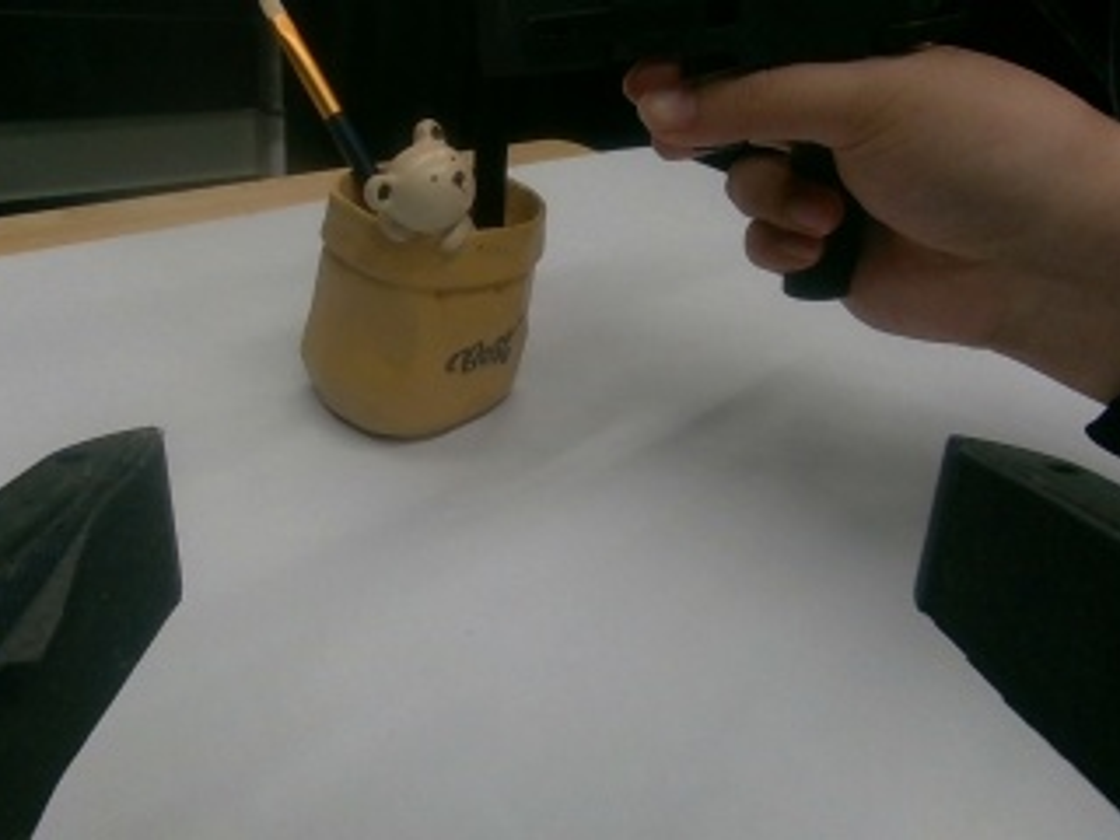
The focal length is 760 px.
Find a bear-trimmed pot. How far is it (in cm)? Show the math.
Location: (414, 327)
Opposite edges: (315, 284), (526, 321)
Apparent size = sqrt((526 - 315)**2 + (321 - 284)**2) = 214 px
Physical size ~ 7.5 cm
Distance from the camera = focal length * physical size / apparent size = 760 * 7.5 / 214 = 26.6 cm
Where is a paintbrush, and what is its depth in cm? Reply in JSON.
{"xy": [306, 68], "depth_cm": 25.3}
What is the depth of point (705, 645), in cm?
21.4
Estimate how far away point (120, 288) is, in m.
0.34
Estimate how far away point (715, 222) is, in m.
0.53
